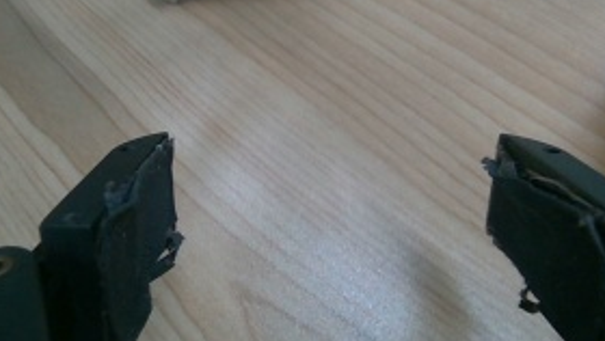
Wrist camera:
Pixel (344,102) sits fifteen centimetres from the camera.
Pixel (109,253) sits seven centimetres from the camera.
Looking through the camera, pixel (340,139) is about fourteen centimetres away.
In this image, the depth of pixel (184,108) is roughly fifteen centimetres.
Pixel (461,219) has a depth from the camera of thirteen centimetres.
Checking pixel (130,61) against pixel (279,197), the farther from the camera turns out to be pixel (130,61).
The estimated distance from pixel (130,61) to pixel (184,108) is three centimetres.
